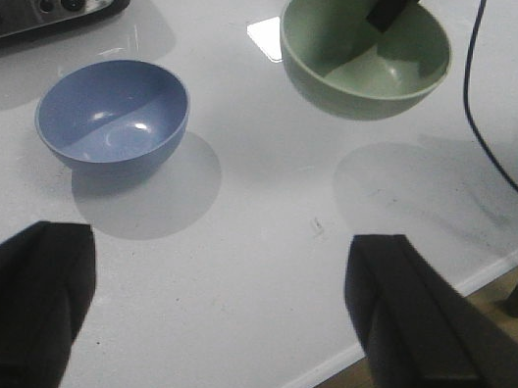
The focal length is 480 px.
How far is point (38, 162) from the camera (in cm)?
46.1
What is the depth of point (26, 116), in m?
0.503
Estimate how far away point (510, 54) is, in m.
0.570
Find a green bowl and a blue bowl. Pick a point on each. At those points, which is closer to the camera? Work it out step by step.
Green bowl: at (362, 73), depth: about 42.0 cm
Blue bowl: at (114, 118), depth: about 48.5 cm
Depths: 42.0 < 48.5
Answer: green bowl
